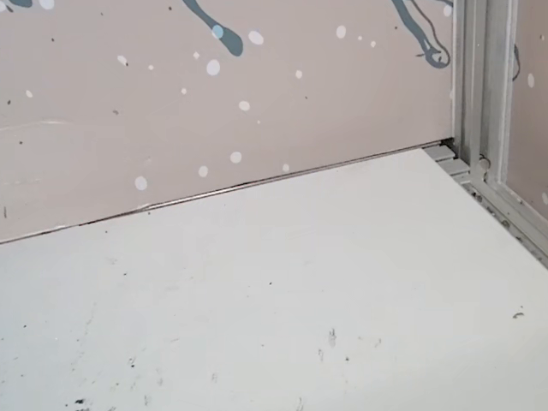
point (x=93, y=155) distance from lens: 48.9 cm
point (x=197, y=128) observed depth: 49.3 cm
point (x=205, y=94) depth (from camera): 48.6 cm
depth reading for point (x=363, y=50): 49.0 cm
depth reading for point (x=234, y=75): 48.3 cm
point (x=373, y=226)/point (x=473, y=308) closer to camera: point (x=473, y=308)
